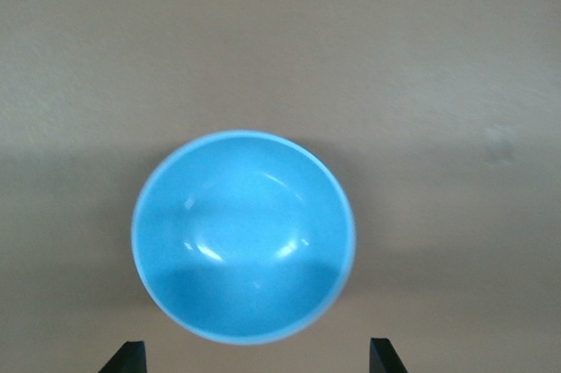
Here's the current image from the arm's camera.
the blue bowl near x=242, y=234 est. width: 13 centimeters
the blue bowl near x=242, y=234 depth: 27 centimeters
